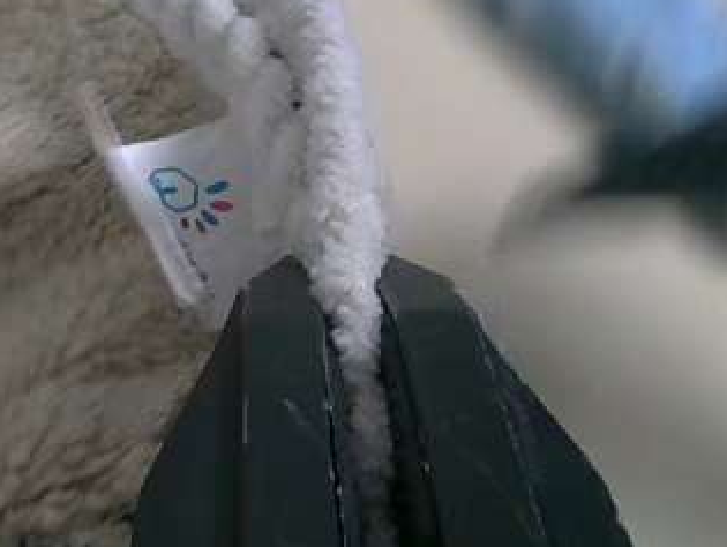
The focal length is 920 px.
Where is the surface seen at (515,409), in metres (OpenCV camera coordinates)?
(0.011, 0.010, 0.072)

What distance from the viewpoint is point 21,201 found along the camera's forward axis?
0.396 feet

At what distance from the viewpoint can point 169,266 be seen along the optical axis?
105mm

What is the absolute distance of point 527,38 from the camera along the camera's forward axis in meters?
0.386

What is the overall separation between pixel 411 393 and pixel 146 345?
48 mm

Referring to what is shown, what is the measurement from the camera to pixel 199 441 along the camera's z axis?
0.067 metres

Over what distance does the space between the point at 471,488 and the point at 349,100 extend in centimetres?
4.7

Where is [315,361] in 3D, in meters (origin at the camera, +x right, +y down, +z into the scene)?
(-0.004, 0.007, 0.071)

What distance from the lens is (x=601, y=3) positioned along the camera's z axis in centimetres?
38.7

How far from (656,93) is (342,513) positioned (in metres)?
0.335

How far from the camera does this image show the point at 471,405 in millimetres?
70

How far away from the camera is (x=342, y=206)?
0.087 metres

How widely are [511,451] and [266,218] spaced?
0.145 feet

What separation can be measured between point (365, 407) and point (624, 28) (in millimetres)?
344

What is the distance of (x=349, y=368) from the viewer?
77mm

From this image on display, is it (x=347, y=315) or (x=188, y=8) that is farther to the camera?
(x=188, y=8)

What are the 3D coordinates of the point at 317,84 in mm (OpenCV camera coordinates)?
(-5, -21, 99)

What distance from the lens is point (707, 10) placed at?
0.433 meters

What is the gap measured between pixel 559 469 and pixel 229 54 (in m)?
0.064
